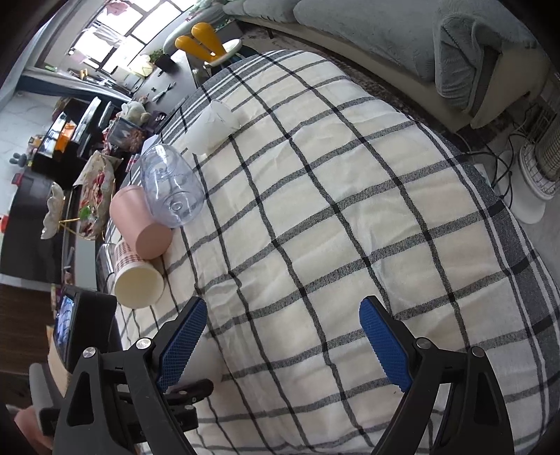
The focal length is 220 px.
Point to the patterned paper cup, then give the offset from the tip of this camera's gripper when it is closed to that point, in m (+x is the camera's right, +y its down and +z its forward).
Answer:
(138, 280), offset (-0.184, 0.013, 0.097)

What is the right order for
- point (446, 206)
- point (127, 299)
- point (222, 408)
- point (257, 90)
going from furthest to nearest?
1. point (257, 90)
2. point (127, 299)
3. point (222, 408)
4. point (446, 206)

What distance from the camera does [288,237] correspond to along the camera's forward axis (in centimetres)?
19.2

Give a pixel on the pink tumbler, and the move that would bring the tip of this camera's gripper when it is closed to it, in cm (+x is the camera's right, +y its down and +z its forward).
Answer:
(139, 228), offset (-17.5, -5.2, 9.1)

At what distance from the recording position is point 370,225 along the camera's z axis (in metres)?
0.162

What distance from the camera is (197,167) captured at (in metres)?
0.268

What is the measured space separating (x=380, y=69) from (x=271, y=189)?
0.633m

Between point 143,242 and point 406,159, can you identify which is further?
point 143,242

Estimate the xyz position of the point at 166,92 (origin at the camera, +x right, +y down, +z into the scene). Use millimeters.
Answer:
(-487, -621, 645)

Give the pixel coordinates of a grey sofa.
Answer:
(402, 31)

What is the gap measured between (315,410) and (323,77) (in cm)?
36.0

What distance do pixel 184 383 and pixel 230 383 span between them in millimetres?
57

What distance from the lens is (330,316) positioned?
0.536 ft

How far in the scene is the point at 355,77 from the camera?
0.694 meters

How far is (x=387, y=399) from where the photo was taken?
12.7cm

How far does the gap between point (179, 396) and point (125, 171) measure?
0.754 meters

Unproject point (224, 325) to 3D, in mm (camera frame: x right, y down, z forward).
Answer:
(-61, 87, 205)

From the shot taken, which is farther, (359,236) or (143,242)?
(143,242)

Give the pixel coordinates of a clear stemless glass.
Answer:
(172,185)

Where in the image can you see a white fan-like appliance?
(539, 164)

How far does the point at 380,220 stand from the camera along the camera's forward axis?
159 mm

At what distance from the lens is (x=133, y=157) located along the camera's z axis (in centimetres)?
57.0
